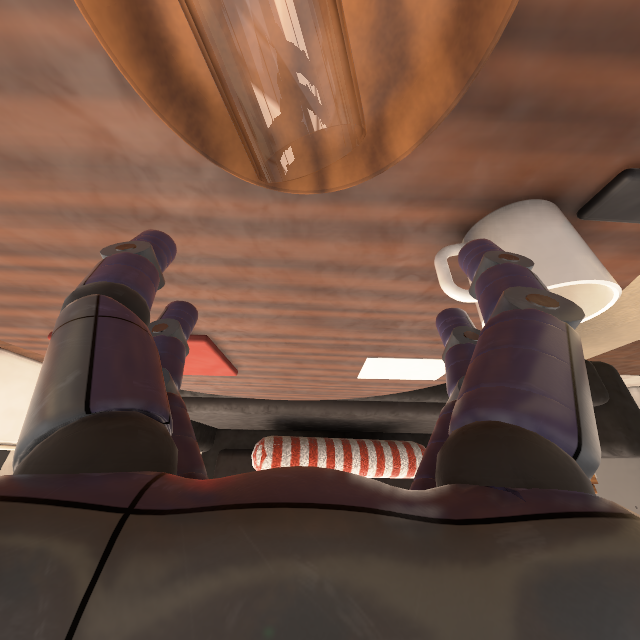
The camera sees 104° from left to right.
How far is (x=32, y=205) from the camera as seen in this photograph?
23.6 cm

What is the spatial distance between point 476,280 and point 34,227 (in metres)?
0.402

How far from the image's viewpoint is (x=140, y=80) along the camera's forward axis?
12.6cm

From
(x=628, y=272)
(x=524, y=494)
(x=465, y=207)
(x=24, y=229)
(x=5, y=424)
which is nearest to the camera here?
(x=524, y=494)

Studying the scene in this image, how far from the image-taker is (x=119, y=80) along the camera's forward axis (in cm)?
15.6

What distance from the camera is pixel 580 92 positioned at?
0.515 ft

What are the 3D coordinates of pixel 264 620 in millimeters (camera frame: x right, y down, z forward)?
(-4, 24, 20)

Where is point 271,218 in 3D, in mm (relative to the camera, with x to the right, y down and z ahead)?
(-47, -99, 243)

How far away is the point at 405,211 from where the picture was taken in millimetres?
234

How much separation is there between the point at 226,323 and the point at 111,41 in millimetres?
353

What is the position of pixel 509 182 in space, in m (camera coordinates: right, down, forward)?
(0.157, -0.114, 0.208)

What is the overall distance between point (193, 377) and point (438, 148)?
0.767m

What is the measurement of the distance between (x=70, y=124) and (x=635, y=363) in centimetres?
306.8

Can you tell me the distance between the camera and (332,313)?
39.7 centimetres

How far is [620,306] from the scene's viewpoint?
117.4 cm

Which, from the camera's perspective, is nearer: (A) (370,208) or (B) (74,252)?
(A) (370,208)

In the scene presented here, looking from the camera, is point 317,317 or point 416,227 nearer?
point 416,227

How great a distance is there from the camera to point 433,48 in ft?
0.425

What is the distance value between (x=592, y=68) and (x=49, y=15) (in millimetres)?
306

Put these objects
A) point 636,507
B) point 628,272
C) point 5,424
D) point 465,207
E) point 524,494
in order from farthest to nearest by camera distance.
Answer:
1. point 636,507
2. point 5,424
3. point 628,272
4. point 465,207
5. point 524,494

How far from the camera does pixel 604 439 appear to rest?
108.7 cm

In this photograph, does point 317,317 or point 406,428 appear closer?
point 317,317
